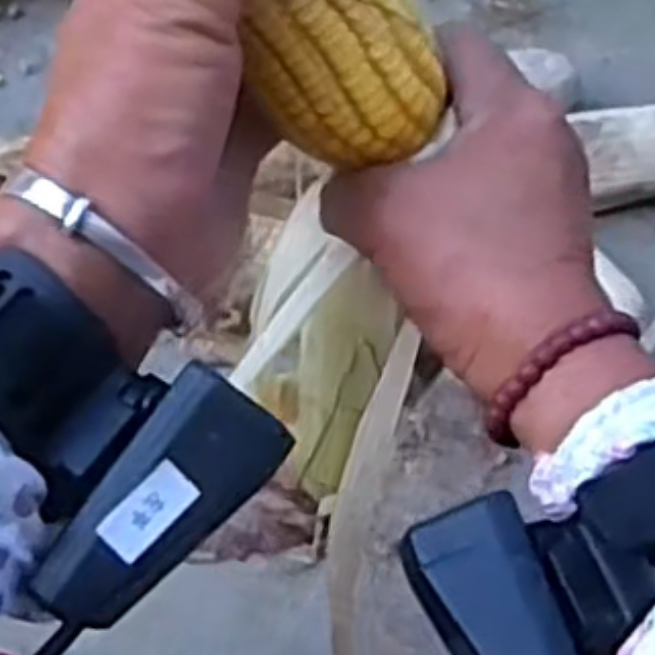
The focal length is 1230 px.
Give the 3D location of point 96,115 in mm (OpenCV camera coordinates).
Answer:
(-56, -52, 298)

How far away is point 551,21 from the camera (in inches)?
35.03

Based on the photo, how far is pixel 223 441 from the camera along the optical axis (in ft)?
1.011

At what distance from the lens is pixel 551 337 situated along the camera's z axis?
1.077 feet

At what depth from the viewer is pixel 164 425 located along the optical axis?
0.989ft

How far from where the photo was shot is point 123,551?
0.972 ft

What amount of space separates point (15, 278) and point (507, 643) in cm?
15.3

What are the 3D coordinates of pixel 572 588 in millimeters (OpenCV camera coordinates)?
(63, 68, 320)

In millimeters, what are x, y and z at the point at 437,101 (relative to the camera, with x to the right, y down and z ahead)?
(32, -66, 358)

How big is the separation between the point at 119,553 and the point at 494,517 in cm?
9.8

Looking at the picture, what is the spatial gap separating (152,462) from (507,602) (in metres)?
0.099

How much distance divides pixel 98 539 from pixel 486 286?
0.405 feet

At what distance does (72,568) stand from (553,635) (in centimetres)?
12.1

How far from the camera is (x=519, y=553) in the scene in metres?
0.321

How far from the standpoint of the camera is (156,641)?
0.706m

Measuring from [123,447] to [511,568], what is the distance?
0.105m

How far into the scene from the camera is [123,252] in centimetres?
30.0

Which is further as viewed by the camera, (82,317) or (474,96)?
(474,96)

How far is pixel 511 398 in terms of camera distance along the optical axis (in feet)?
1.103

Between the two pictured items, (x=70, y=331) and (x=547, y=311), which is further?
(x=547, y=311)

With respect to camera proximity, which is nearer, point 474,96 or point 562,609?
point 562,609
